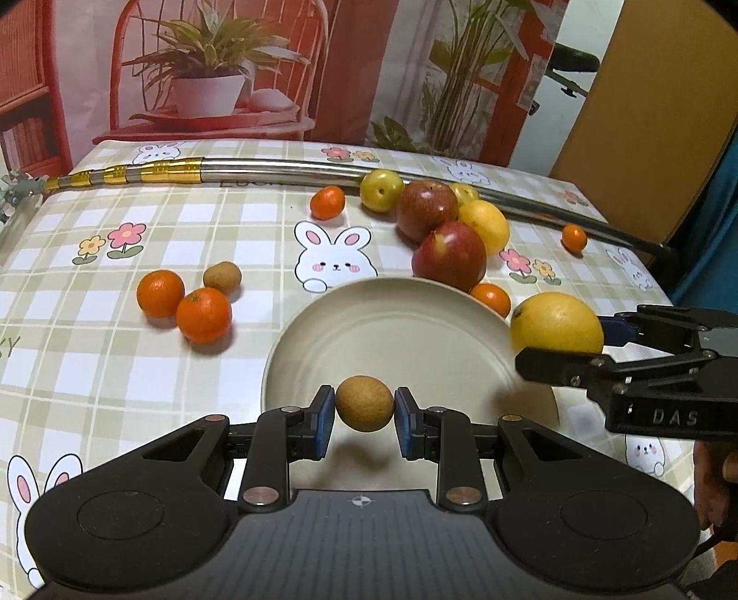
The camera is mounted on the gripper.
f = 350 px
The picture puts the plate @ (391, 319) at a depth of 26.3 cm.
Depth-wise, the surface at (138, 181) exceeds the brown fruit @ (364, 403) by 18.2 cm.
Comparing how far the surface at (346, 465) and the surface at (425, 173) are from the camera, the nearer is the surface at (346, 465).
